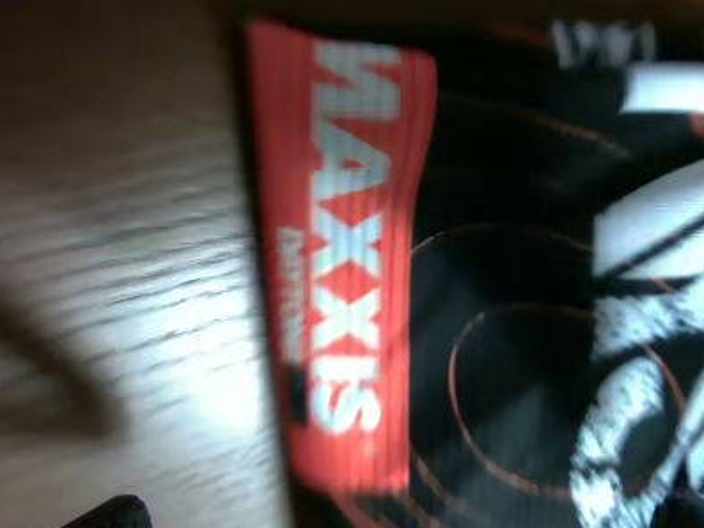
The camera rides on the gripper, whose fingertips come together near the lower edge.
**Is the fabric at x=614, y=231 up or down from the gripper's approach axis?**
up

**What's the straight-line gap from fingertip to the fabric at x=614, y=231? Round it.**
6 cm

